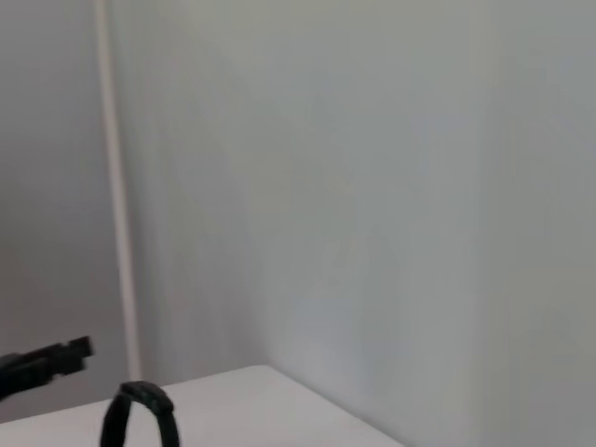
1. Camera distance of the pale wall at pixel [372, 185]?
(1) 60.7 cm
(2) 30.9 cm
1
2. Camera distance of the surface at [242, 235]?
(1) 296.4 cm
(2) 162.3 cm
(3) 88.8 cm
3
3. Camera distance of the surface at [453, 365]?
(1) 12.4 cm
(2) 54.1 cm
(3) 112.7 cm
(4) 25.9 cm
2
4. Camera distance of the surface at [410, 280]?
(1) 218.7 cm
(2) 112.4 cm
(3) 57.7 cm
3
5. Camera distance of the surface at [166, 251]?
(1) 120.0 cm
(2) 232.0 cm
1
